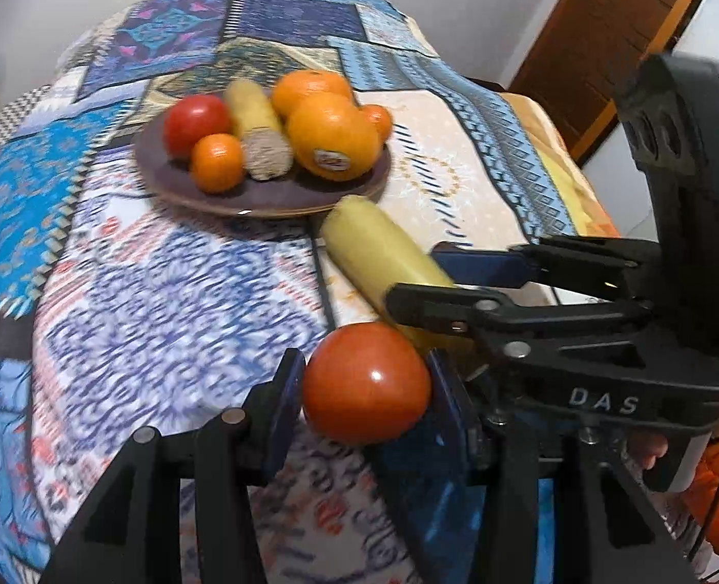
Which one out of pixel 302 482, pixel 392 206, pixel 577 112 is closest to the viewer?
pixel 302 482

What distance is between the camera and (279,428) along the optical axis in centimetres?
7.9

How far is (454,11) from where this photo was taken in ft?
3.73

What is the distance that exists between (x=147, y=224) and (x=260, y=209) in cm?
7.9

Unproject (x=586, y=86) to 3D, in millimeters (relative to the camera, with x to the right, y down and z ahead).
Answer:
(1343, -1200, 1197)

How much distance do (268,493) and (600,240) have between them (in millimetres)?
192

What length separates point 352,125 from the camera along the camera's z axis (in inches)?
6.53

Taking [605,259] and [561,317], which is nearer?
[561,317]

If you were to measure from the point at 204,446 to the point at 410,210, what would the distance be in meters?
0.19

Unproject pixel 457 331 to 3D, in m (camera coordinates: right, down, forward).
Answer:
(0.036, 0.015, 0.110)

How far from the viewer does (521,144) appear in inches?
10.89

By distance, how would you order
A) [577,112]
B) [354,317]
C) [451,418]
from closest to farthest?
[451,418], [354,317], [577,112]

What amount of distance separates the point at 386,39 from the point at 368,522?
55.3 cm

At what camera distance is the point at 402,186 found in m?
0.23

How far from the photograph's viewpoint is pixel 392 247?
0.489 feet

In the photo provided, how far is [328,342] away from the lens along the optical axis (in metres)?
0.11

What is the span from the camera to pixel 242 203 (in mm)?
165

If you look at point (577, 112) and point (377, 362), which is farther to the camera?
point (577, 112)

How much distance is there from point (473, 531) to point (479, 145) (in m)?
0.30

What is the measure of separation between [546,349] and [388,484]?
84 millimetres

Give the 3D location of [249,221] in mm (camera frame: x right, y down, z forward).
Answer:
(-64, -40, 171)

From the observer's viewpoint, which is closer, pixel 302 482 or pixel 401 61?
pixel 302 482

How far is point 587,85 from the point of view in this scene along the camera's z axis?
1.19 meters
